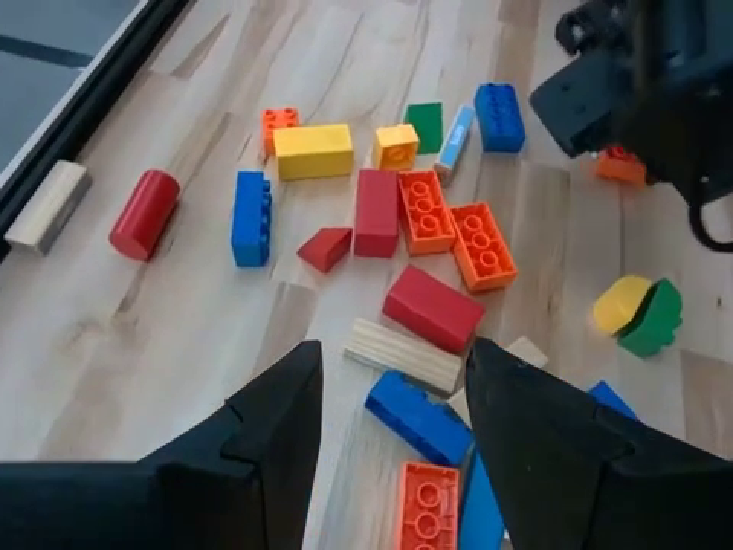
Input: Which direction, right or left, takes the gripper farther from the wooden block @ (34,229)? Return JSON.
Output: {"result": "right"}
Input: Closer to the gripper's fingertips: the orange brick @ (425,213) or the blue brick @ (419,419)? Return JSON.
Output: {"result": "blue brick"}
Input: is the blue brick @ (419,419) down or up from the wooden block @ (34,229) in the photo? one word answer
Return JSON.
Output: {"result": "down"}
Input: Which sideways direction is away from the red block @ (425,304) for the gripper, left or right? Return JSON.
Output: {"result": "left"}
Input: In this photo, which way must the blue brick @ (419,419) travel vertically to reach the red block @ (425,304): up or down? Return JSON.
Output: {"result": "up"}
